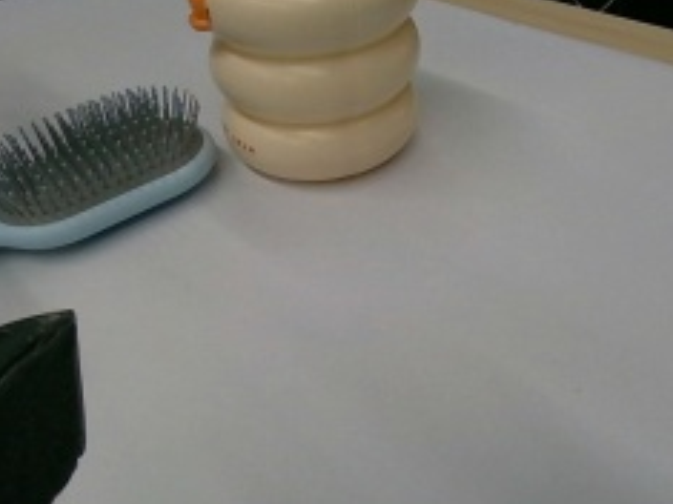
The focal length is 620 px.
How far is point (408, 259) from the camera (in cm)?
26.8
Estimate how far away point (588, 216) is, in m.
0.28
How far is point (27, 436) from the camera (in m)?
0.07
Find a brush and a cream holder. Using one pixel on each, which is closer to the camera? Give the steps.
Brush: pixel (101, 161), depth ≈ 29.8 cm
Cream holder: pixel (304, 4), depth ≈ 24.5 cm
Comparison: 24.5 < 29.8
Closer: cream holder
